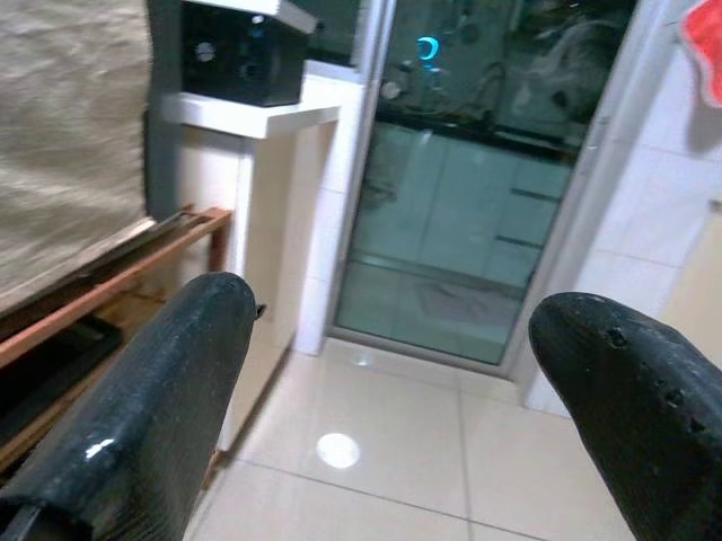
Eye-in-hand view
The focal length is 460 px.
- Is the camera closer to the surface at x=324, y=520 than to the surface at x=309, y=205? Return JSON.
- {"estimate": true}
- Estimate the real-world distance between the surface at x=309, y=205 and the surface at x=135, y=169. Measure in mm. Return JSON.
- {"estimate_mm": 647}
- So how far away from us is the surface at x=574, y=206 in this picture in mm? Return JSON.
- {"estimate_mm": 1178}
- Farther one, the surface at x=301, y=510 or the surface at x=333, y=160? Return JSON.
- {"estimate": "surface at x=333, y=160"}
